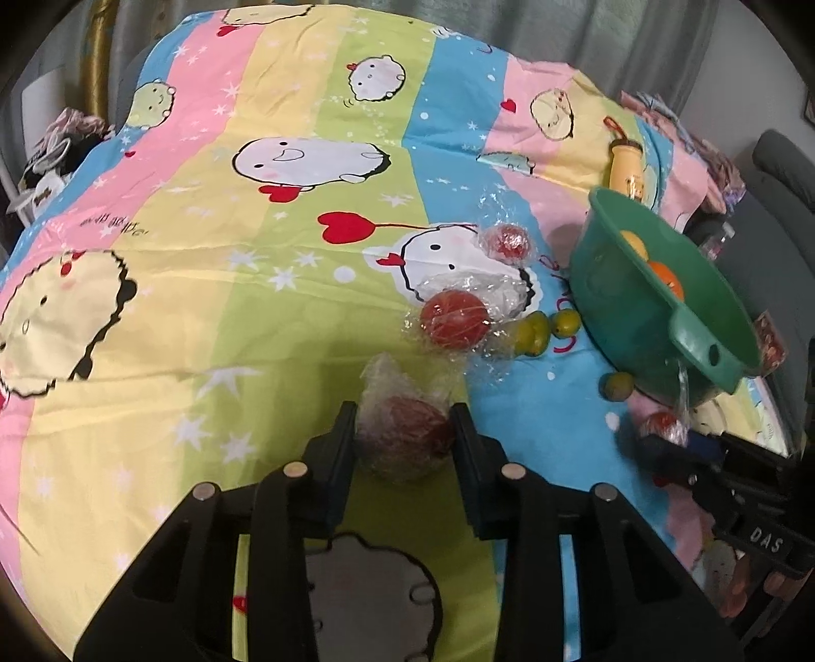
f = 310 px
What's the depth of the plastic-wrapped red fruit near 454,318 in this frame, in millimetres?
approximately 144 mm

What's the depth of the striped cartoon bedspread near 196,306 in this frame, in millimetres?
approximately 139 mm

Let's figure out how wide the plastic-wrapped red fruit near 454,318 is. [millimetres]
approximately 32 mm

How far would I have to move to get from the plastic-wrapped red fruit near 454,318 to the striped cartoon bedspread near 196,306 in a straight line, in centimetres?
approximately 13.4 cm

